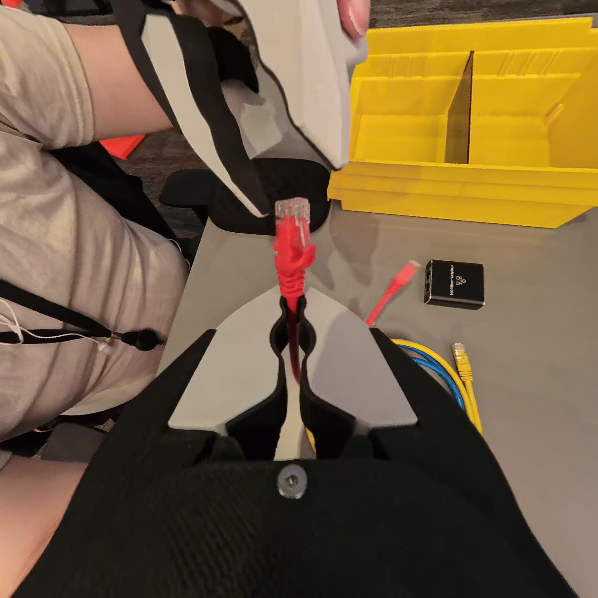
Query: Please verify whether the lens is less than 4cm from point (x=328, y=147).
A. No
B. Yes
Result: A
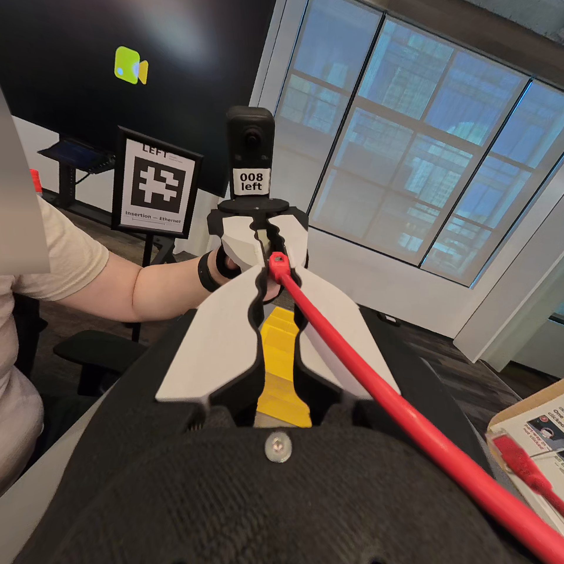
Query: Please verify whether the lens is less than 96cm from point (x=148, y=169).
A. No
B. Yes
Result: B
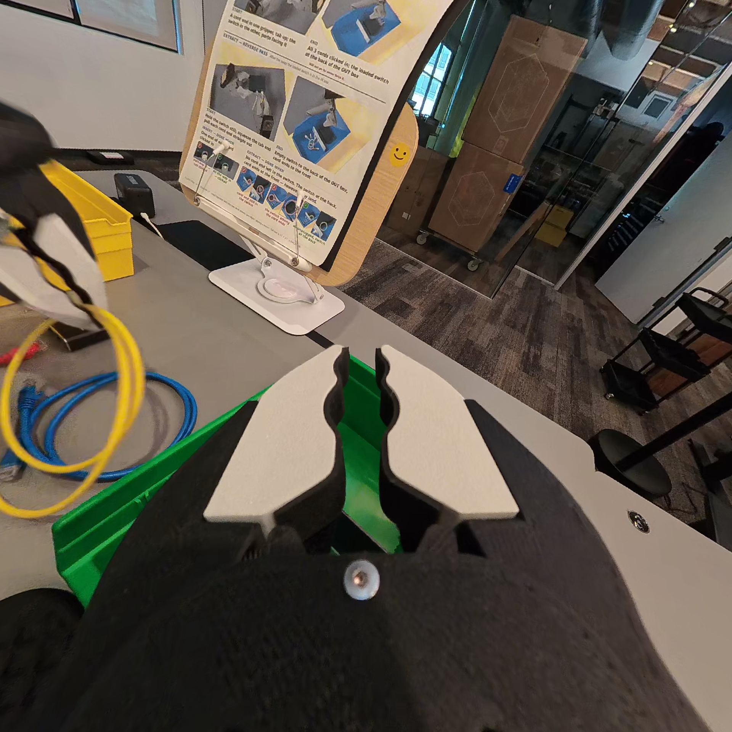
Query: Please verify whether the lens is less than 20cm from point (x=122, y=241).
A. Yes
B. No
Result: B
